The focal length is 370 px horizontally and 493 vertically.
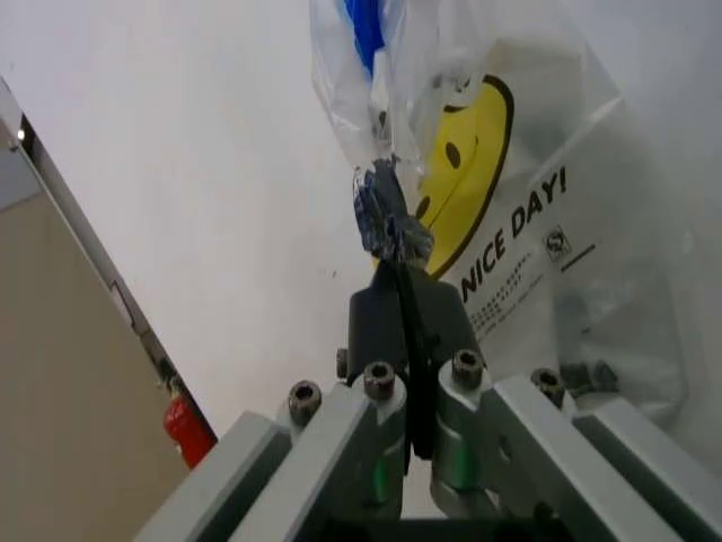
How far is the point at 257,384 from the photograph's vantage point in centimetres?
70.4

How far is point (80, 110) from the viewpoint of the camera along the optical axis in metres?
0.669

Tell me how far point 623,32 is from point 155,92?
58.9 cm

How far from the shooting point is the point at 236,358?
70.8 cm

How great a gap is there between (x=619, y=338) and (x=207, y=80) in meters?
0.542

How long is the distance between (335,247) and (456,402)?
416mm

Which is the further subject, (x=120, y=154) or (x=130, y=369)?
(x=130, y=369)

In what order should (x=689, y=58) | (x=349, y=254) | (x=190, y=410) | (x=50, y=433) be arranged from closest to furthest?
(x=689, y=58)
(x=349, y=254)
(x=190, y=410)
(x=50, y=433)

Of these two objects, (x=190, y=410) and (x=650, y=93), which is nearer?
(x=650, y=93)

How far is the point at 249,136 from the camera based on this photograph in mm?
500

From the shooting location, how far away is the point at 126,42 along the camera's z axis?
1.797 feet

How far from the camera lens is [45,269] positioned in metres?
1.756

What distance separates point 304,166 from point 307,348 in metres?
0.228

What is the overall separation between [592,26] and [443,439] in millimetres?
311

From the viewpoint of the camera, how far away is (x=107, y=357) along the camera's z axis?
186.3cm

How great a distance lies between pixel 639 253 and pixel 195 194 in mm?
589

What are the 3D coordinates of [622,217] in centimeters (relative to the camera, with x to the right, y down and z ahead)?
(23.0, -3.6, 31.4)

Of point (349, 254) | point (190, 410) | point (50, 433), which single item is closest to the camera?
point (349, 254)

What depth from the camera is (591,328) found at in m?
0.356

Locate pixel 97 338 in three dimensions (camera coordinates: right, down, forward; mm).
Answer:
(-1321, 247, 1851)

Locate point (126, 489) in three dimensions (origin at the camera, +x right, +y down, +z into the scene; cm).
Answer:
(-111.2, 78.3, 175.5)

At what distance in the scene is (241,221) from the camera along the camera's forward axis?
56.7 cm

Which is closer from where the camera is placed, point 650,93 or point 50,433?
point 650,93
